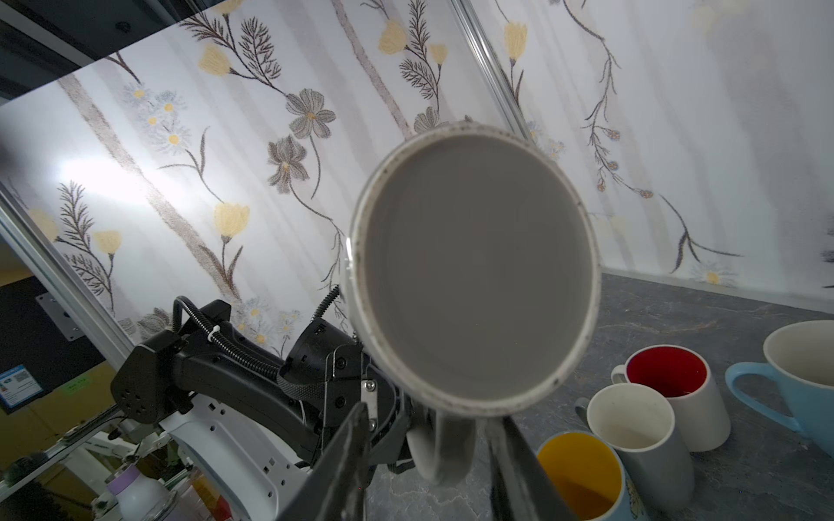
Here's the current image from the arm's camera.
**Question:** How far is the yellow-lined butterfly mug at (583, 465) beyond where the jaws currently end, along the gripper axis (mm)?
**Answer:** 117 mm

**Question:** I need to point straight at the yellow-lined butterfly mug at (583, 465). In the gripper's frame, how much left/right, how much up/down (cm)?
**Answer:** 16.6 cm right and 24.1 cm down

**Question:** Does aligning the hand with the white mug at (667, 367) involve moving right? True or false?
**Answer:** true

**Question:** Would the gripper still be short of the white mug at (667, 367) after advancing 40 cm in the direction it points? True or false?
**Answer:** false

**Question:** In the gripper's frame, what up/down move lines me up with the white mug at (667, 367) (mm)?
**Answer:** 211 mm down

